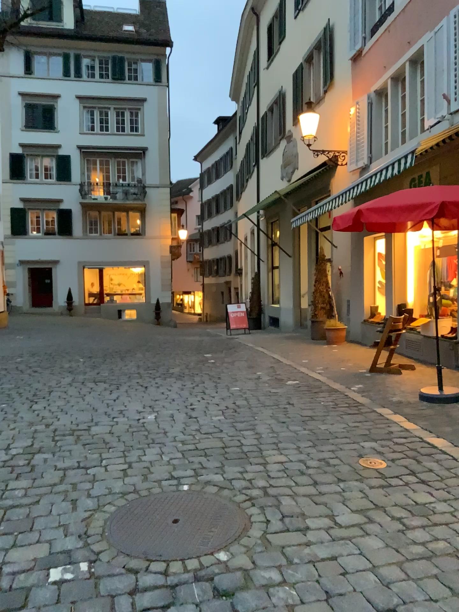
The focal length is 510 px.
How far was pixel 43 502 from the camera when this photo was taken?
291 centimetres

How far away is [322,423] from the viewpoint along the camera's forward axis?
14.6ft

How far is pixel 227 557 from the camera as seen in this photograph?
2.34 metres

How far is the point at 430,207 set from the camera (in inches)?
177

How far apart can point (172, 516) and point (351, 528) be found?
94cm

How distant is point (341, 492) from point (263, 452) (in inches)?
31.7

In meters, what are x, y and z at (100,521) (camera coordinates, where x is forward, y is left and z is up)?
(2.69, 0.68, -1.18)

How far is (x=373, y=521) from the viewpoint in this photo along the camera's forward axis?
8.86ft

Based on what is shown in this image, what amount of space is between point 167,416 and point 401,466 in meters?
2.13

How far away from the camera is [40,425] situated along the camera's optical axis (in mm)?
4352

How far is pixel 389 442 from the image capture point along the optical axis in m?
3.94

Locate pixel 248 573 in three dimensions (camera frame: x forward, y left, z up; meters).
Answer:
(2.22, -0.09, -1.20)

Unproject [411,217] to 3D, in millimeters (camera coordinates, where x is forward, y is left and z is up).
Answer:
(4680, -1681, 752)

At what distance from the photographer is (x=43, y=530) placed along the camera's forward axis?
260 centimetres

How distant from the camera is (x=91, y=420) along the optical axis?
4.50 m

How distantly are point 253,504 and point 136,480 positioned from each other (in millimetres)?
799
